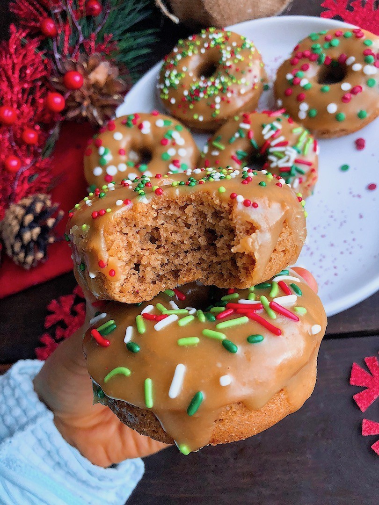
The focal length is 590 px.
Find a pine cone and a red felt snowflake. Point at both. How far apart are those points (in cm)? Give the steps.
Pine cone: at (93, 90), depth ≈ 36.2 cm
Red felt snowflake: at (61, 321), depth ≈ 34.9 cm
Offset across the image ≈ 14.1 cm
Depth offset = 36.2 − 34.9 = 1.3 cm
Distance = √(offset across the image² + depth offset²) = √(14.1² + 1.3²) = 14.2 cm
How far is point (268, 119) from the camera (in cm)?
35.4
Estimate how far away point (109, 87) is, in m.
0.366
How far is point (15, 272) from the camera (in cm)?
35.4
